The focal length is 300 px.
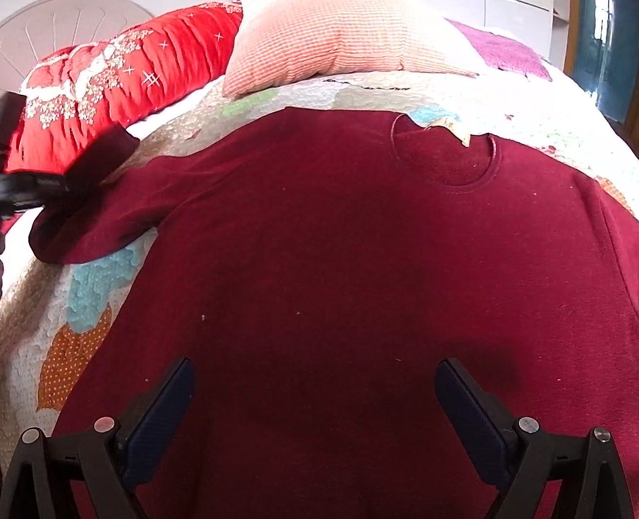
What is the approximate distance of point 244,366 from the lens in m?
0.13

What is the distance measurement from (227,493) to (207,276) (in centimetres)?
11.7

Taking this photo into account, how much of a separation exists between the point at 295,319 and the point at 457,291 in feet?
0.28

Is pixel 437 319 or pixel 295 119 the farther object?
pixel 295 119

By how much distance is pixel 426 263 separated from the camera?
6.21 inches

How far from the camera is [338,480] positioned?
0.10 m

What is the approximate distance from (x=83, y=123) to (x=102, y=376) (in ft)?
1.48

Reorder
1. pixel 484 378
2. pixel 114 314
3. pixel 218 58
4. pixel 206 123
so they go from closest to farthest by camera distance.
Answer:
pixel 484 378 < pixel 114 314 < pixel 206 123 < pixel 218 58

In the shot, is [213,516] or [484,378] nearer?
[213,516]

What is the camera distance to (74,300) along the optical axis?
193mm

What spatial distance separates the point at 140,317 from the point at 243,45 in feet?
1.38

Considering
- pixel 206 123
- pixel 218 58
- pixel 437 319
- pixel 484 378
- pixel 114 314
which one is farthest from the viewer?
pixel 218 58

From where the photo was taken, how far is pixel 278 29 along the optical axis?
34.4 cm

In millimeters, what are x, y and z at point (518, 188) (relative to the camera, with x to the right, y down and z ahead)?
(154, -56, 193)

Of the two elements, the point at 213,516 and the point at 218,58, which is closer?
the point at 213,516

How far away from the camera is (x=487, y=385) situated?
0.11 metres

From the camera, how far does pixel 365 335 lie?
0.450 ft

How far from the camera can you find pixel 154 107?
0.46m

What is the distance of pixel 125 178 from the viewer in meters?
0.28

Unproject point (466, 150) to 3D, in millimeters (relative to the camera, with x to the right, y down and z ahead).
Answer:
(130, -98, 234)

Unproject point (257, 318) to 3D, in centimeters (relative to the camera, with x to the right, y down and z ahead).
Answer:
(-3.2, 3.0, 15.0)

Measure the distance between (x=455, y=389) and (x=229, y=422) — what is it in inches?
3.74

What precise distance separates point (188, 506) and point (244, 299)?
111 mm
